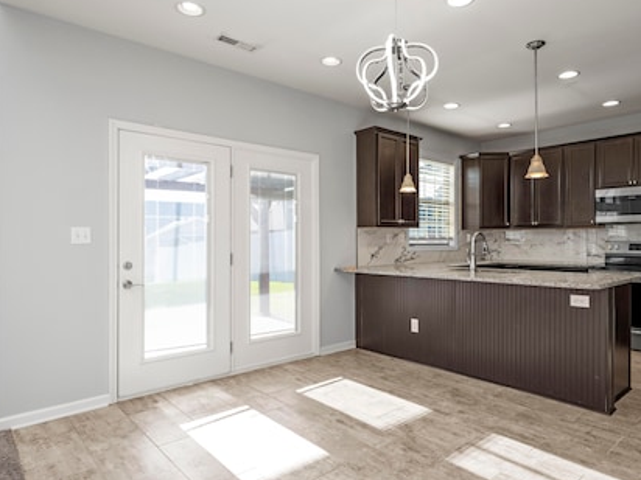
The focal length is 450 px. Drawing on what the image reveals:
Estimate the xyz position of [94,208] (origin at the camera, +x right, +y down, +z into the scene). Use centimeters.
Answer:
(-164, -22, 344)

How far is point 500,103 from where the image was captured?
16.1ft

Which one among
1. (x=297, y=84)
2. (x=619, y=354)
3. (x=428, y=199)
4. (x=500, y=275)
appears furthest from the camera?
(x=428, y=199)

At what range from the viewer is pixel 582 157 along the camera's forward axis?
534 cm

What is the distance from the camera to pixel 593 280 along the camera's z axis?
10.3ft

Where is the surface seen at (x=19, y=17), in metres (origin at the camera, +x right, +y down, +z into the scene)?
(-1.98, -1.47, 3.21)

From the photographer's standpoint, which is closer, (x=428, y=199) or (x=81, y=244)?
(x=81, y=244)

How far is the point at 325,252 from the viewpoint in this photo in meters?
4.79

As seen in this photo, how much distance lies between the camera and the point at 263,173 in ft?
14.2

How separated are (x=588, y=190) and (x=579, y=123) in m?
1.03

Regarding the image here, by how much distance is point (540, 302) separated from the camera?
3346mm

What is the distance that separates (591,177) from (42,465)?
19.4ft

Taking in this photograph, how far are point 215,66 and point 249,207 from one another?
4.12 feet

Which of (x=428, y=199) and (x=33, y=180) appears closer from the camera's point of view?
(x=33, y=180)

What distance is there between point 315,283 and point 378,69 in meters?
2.17

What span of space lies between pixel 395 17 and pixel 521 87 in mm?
1995

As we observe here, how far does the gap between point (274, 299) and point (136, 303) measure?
1.28 m

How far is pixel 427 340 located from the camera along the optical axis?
4.27 meters

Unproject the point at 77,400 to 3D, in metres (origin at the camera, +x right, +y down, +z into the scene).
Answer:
(-1.74, 1.16, 3.34)

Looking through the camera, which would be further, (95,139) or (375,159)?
(375,159)

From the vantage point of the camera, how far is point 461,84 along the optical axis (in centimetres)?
434

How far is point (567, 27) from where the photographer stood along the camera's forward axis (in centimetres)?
312

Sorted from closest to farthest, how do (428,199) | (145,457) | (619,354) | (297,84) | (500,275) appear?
(145,457)
(619,354)
(500,275)
(297,84)
(428,199)
